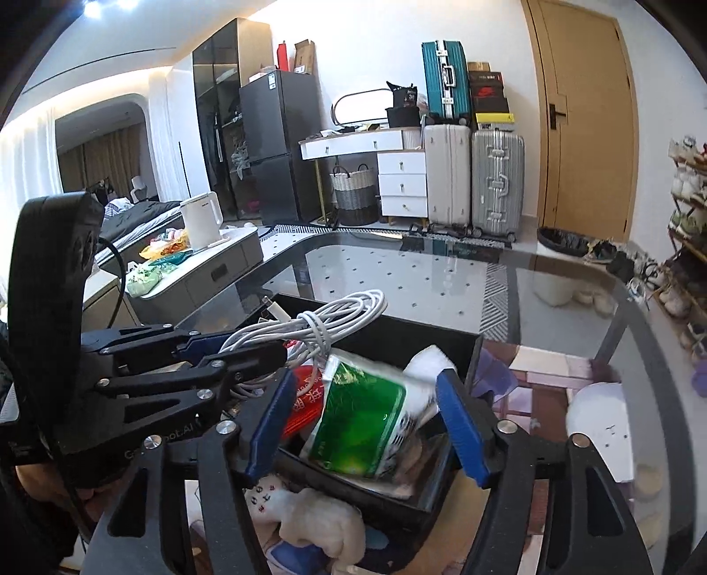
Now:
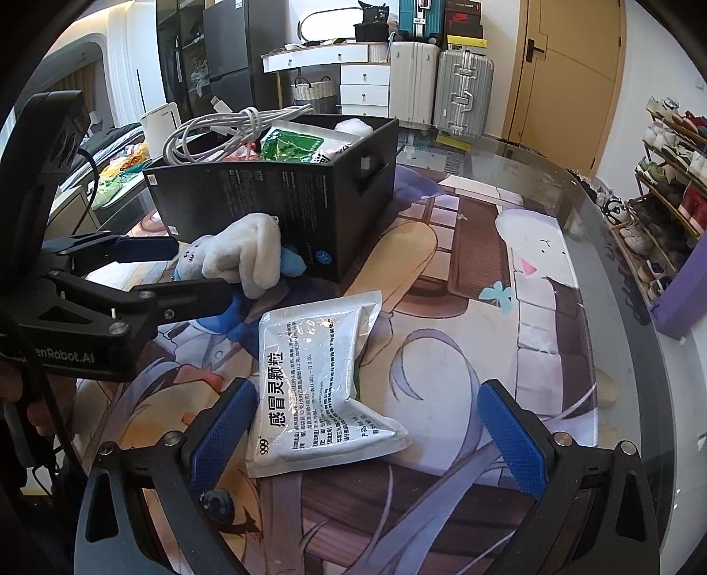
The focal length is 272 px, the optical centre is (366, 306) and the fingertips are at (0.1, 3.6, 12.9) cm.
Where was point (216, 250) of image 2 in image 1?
[296, 529]
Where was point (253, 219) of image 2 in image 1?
[337, 514]
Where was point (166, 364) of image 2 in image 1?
out of view
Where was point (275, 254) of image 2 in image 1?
[361, 545]
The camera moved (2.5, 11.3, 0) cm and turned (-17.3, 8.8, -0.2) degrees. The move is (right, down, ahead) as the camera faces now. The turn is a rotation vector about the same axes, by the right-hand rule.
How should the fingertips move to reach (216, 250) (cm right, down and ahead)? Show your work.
Same point in image 1: (296, 529)
Lens distortion: too large to triangulate
Depth ≈ 12.9 cm
Right of the camera ≈ -8.2 cm
Down from the camera ≈ -3.1 cm
Offset = (right, down, depth) − fingertips = (-8.2, -3.1, 12.9) − (0.1, 3.6, 12.9) = (-8.3, -6.7, 0.0) cm
Is that point where the fingertips would close? no
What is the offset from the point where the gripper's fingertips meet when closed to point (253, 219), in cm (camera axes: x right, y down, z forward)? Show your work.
Same point in image 1: (337, 514)
Lens distortion: too large to triangulate
Depth ≈ 12.4 cm
Right of the camera ≈ -5.7 cm
Down from the camera ≈ -4.4 cm
Offset = (right, down, depth) − fingertips = (-5.7, -4.4, 12.4) − (0.1, 3.6, 12.9) = (-5.8, -8.0, -0.5) cm
Is that point where the fingertips would close? no
